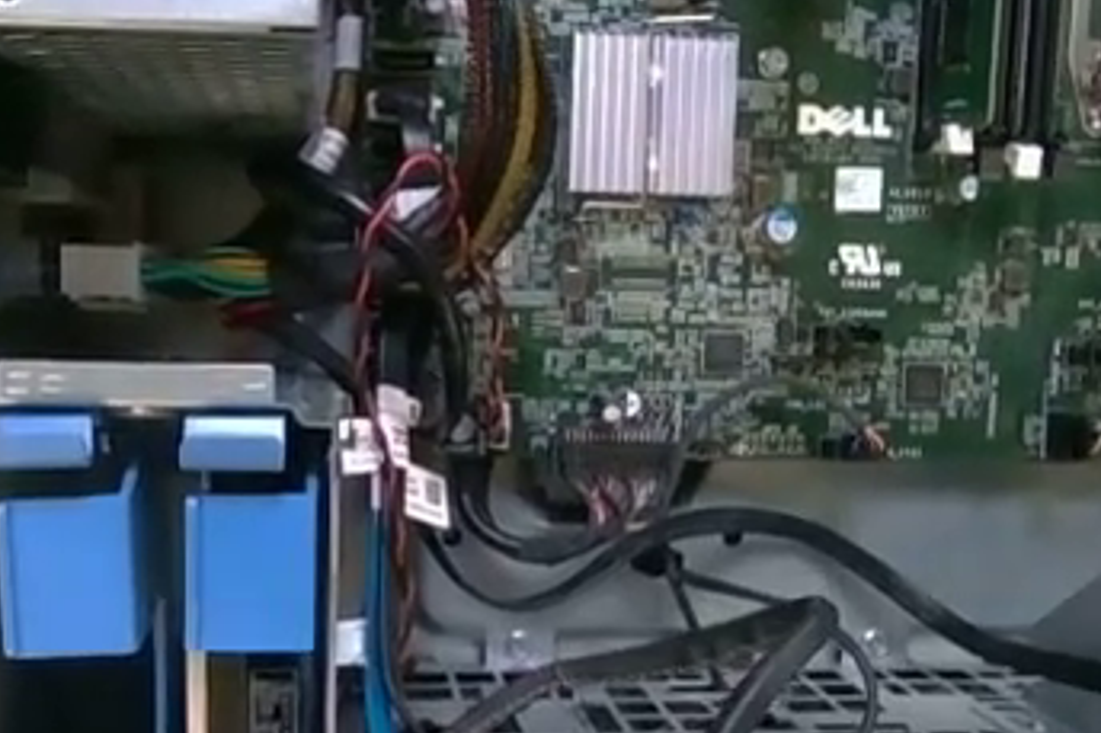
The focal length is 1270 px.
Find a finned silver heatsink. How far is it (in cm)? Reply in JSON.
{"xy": [654, 91], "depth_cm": 32.6}
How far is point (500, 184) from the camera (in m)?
0.272
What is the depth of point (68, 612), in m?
0.204
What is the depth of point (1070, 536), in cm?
37.4
